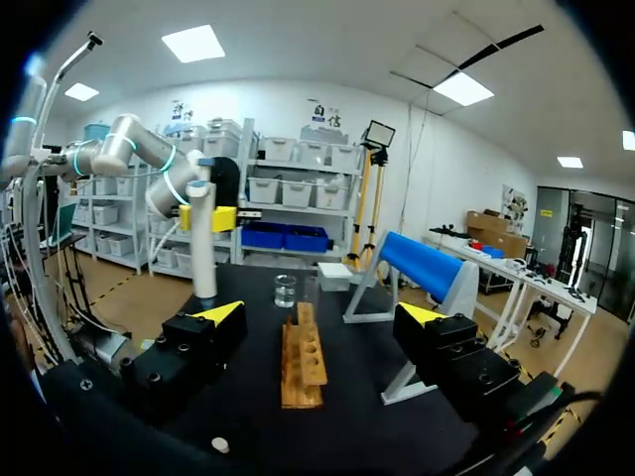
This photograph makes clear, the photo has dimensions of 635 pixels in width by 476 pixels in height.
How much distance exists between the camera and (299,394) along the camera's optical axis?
0.901 ft

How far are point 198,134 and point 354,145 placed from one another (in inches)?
71.55

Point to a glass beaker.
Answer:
(286, 290)

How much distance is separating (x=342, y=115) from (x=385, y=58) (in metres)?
0.981

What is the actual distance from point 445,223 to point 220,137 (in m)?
3.226

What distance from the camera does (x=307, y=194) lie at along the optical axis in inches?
74.80

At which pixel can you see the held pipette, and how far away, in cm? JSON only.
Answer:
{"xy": [203, 253], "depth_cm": 18.2}

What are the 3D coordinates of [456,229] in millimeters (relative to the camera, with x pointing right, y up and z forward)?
(2194, 26, 2895)

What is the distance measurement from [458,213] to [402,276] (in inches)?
55.34

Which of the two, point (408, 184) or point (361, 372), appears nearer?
point (361, 372)

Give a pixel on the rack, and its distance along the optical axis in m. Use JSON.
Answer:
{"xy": [303, 359], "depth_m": 0.287}

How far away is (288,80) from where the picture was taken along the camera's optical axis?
220.1 cm

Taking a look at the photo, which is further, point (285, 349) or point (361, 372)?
point (285, 349)

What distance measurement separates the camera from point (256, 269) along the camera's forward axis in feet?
2.816

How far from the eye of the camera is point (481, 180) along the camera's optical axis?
9.292 feet

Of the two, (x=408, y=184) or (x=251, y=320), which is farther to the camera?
(x=408, y=184)

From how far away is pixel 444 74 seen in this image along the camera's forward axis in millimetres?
1500

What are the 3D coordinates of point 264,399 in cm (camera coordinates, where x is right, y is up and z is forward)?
(-9.8, -28.8, 26.3)

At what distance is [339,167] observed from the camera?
1.988 metres

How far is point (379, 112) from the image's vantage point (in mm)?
2426
